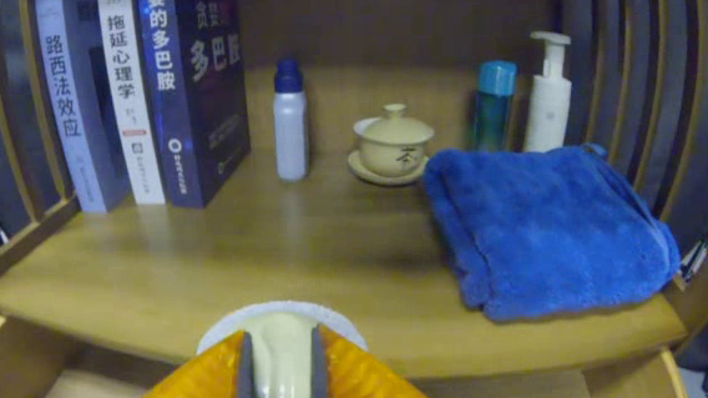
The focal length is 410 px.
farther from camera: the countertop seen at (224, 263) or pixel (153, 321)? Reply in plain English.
Of the countertop seen at (224, 263) and pixel (153, 321), the one sitting further away is the countertop seen at (224, 263).

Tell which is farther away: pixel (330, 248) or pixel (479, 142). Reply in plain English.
Comparing pixel (479, 142) and pixel (330, 248), the more distant object is pixel (479, 142).

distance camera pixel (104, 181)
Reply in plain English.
In camera coordinates, pixel (104, 181) has a depth of 13.6 inches.

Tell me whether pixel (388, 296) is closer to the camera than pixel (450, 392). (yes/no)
Yes

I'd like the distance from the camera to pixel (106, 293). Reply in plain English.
The estimated depth of pixel (106, 293) from the camera is 9.8 inches.

